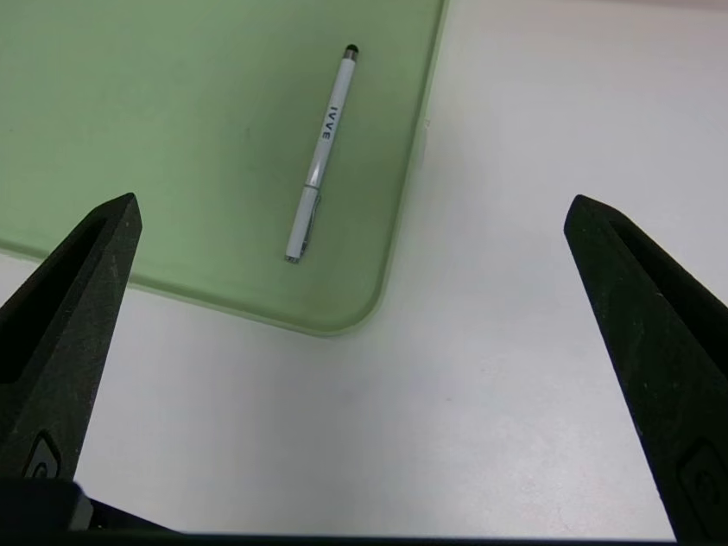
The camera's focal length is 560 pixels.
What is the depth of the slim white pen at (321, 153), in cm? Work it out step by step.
Actual size: about 13.9 cm
Endpoints: (292, 261), (351, 45)
Size in the image = sqrt((351 - 292)^2 + (261 - 45)^2) = 224 px
Depth = focal length * actual size / size in the image = 560 * 13.9 / 224 = 34.8 cm
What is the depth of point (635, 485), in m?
0.29
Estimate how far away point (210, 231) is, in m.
0.36
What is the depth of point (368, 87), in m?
0.35
